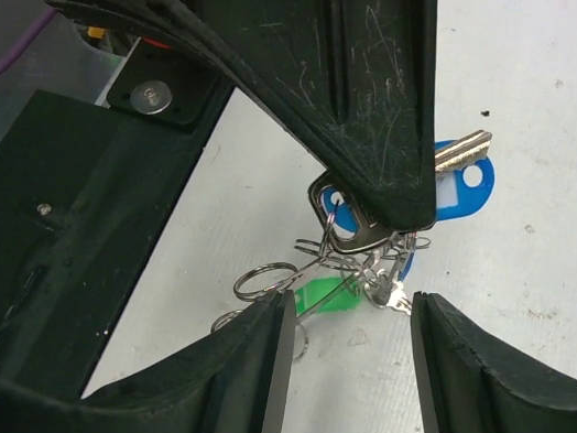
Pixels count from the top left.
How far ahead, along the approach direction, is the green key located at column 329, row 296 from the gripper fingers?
0.089 meters
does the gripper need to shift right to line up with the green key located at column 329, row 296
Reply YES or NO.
NO
